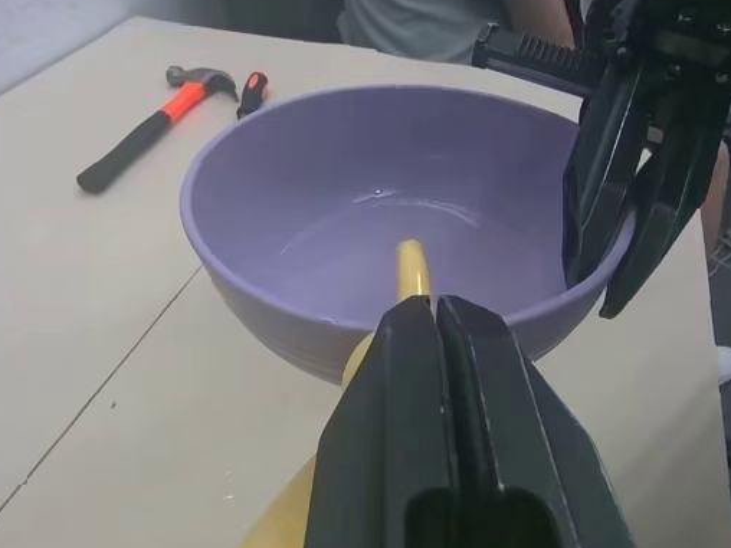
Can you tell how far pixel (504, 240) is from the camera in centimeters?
21.1 centimetres
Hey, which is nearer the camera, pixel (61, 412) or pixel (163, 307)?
Pixel (61, 412)
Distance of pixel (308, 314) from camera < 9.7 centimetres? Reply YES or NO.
NO
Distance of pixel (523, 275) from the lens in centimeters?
19.6 centimetres
